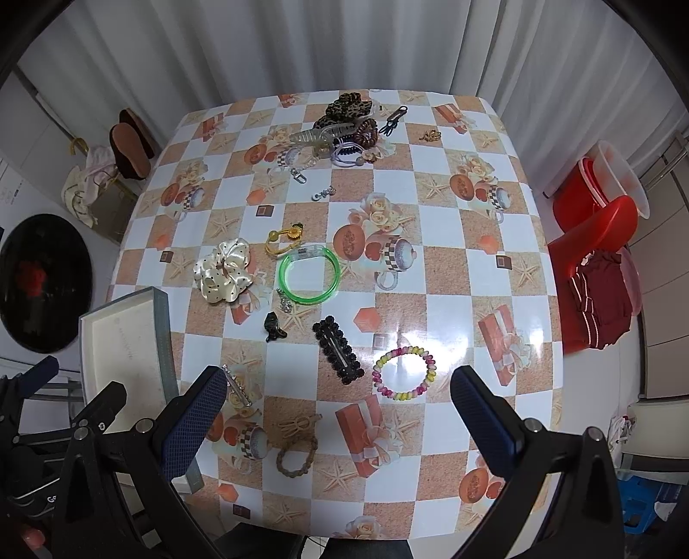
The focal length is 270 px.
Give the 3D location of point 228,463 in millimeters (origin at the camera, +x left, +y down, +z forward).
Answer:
(141, 221, 270)

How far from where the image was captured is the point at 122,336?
319 mm

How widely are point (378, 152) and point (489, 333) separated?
1.054 ft

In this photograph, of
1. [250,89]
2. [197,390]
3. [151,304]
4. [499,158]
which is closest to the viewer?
[197,390]

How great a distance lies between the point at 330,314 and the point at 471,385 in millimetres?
238

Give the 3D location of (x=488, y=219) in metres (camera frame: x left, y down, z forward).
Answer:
(-0.225, -0.110, 0.337)

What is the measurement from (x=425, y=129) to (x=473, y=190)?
0.509 ft

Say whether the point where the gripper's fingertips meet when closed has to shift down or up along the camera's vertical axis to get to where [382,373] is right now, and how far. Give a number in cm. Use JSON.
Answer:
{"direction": "down", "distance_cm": 5.6}

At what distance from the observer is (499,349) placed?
0.942ft

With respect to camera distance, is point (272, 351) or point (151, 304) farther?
point (151, 304)

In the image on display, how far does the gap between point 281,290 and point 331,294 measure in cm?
6.4

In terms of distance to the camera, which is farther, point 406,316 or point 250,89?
point 250,89

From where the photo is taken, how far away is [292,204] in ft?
1.202

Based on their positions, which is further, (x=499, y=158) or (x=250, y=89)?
(x=250, y=89)

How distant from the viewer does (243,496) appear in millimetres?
255

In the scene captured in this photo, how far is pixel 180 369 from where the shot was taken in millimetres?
308

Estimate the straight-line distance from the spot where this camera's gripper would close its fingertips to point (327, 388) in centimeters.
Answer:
18.0

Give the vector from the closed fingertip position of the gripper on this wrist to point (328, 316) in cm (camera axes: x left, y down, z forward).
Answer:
(1.1, -1.0, 18.2)

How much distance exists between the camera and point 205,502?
25.1 cm

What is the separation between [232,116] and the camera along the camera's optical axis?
0.451 m

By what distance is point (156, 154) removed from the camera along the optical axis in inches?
29.39

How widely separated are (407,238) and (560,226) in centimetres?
116.9

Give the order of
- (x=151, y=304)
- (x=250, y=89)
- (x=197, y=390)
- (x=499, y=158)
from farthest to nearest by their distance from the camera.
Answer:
(x=250, y=89)
(x=499, y=158)
(x=151, y=304)
(x=197, y=390)

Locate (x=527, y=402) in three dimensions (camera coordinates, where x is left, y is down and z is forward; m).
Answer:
(-0.250, 0.144, 0.260)

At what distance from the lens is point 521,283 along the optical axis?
305 mm

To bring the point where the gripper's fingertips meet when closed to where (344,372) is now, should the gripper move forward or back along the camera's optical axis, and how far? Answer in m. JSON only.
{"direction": "forward", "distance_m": 0.163}

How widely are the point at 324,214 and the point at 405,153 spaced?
178 millimetres
